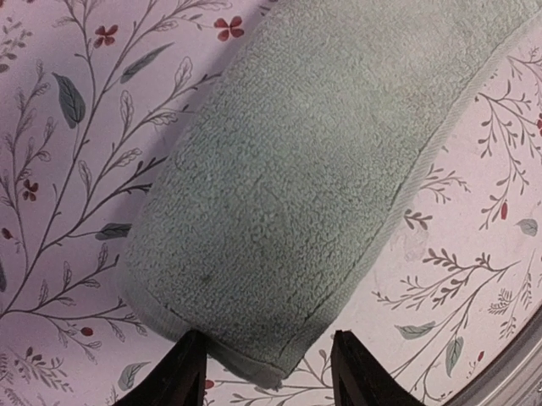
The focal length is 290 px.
Prompt: How far back from the lens is the point at [123, 211]?
Options: 5.2 cm | 11.9 cm | 7.9 cm | 3.4 cm
Response: 11.9 cm

Prompt: i need the depth for the point at [274, 206]
Options: 10.2 cm | 5.3 cm
Response: 10.2 cm

Prompt: Calculate the distance from the point at [50, 68] to the point at [295, 339].
Options: 25.2 cm | 53.4 cm | 36.7 cm | 17.3 cm
Response: 17.3 cm

Prompt: distance from camera to the point at [134, 299]?
Options: 5.3 cm | 9.9 cm
Response: 9.9 cm

Prompt: Distance of the point at [50, 68] from the lens?
Options: 10.9 cm | 21.4 cm
Response: 10.9 cm

Prompt: Determine the distance from the point at [114, 359] to the point at [123, 211].
Options: 8.3 cm | 4.5 cm | 2.5 cm
Response: 8.3 cm

Prompt: Distance from camera: which is greater, the point at [114, 359] or the point at [295, 339]?
Options: the point at [295, 339] | the point at [114, 359]
Response: the point at [114, 359]

Prompt: How far from the point at [134, 299] is the point at [61, 304]?
Options: 10.9 cm | 6.5 cm
Response: 6.5 cm

